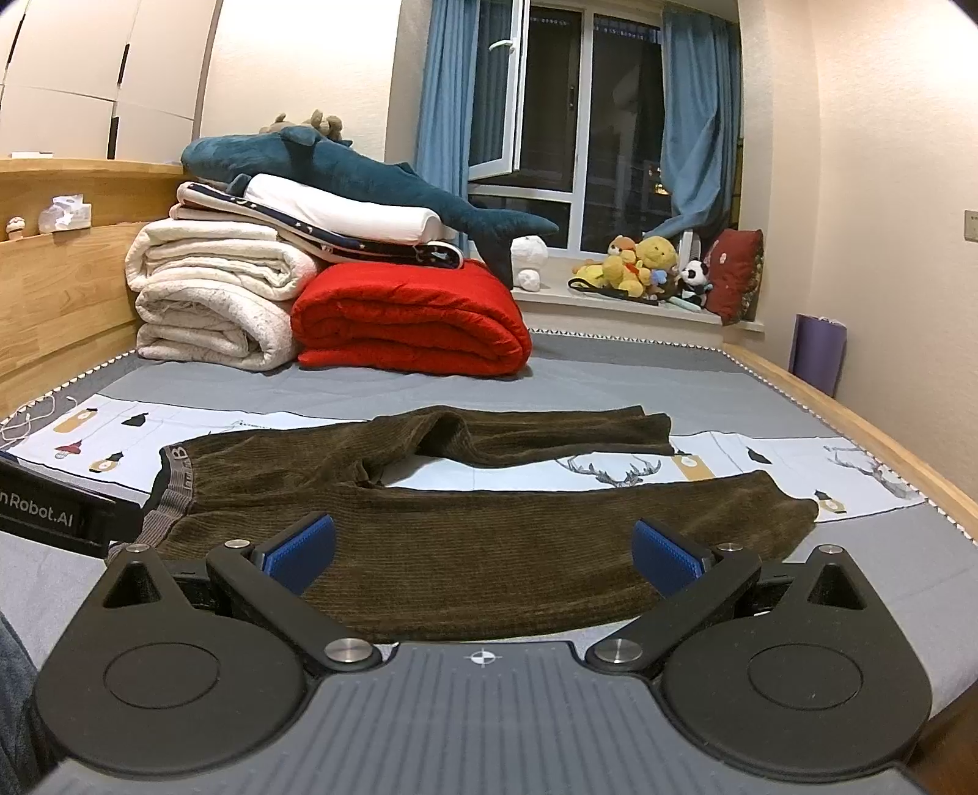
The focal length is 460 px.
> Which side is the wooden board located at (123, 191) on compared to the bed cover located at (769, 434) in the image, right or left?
left
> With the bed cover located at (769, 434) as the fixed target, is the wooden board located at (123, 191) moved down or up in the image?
down
